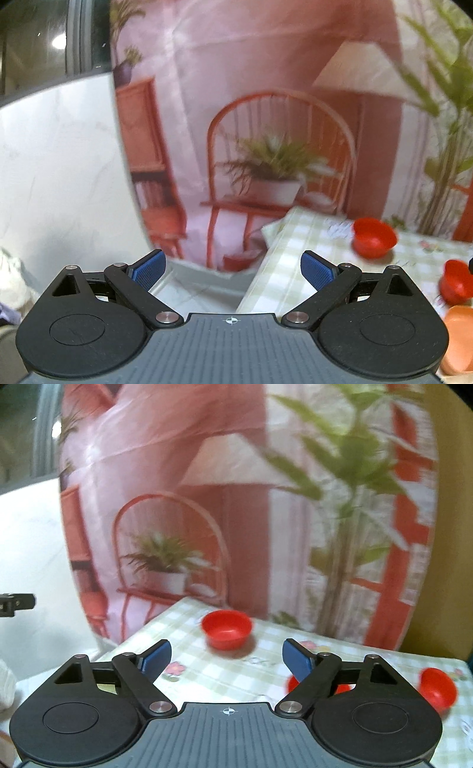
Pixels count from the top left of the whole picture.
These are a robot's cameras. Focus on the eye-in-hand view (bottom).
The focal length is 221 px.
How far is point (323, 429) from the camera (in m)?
0.332
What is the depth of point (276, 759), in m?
0.037
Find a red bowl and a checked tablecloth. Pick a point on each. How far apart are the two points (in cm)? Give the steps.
Red bowl: at (227, 628), depth: about 51.6 cm
Checked tablecloth: at (207, 673), depth: about 40.4 cm
Offset across the image: about 8.0 cm
Depth offset = 51.6 - 40.4 = 11.2 cm
Distance = sqrt(offset across the image^2 + depth offset^2) = sqrt(8.0^2 + 11.2^2) = 13.8 cm
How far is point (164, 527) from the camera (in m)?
0.580
